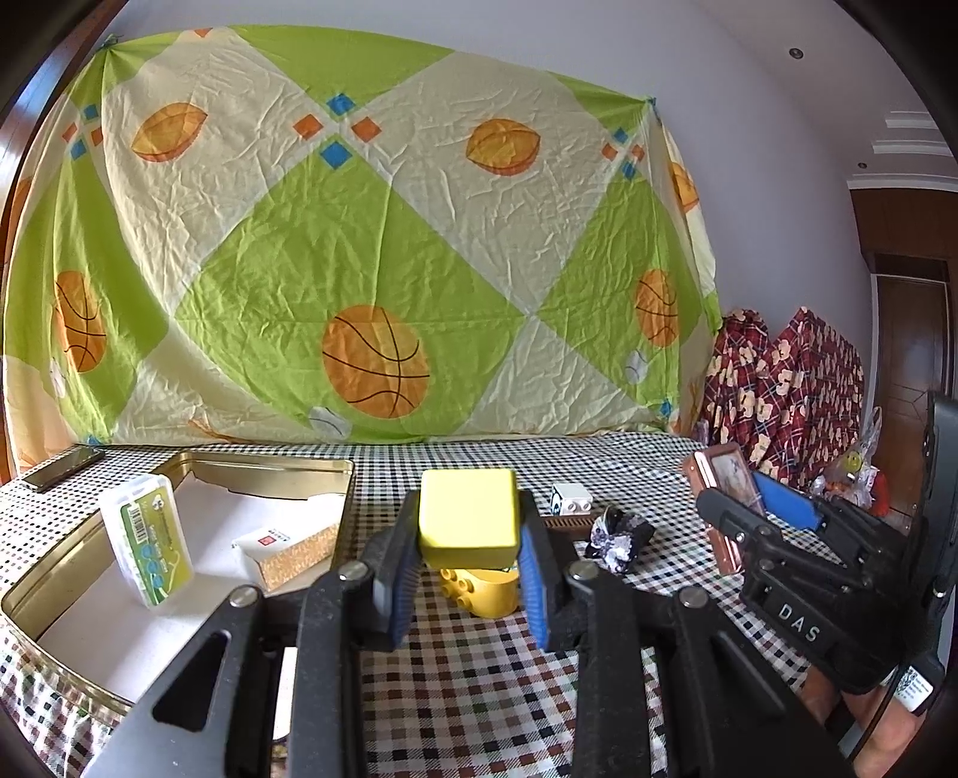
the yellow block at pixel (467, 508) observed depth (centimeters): 10.0
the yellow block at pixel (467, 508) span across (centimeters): 2.8
